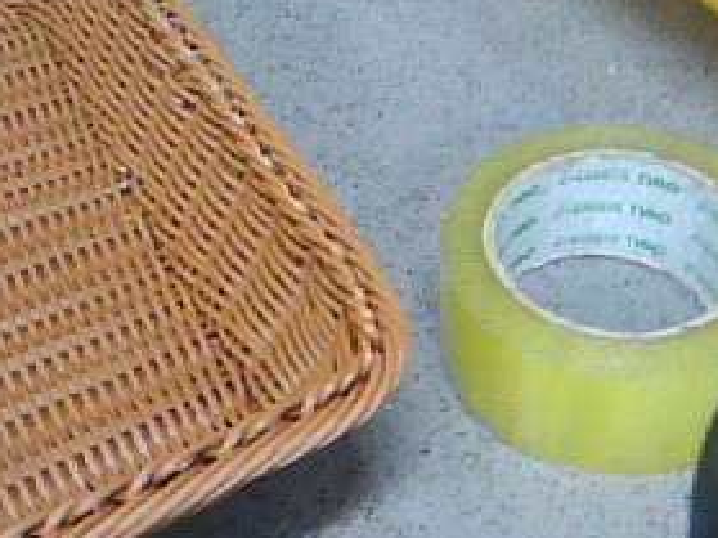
Q: closer to camera: the spot at column 647, row 433 or the spot at column 163, row 289?
A: The spot at column 647, row 433
Q: For this image, determine the depth of the spot at column 299, row 521. Answer in inches.
A: 14.8 in
Q: Find the distance between the spot at column 86, row 508 and the camera. Answer in inches.
A: 11.8 in
Q: How far is the spot at column 438, row 343 from me, looking through this camera in inches?
A: 16.6 in
Q: What is the depth value of the spot at column 266, row 428 in inches?
A: 12.5 in
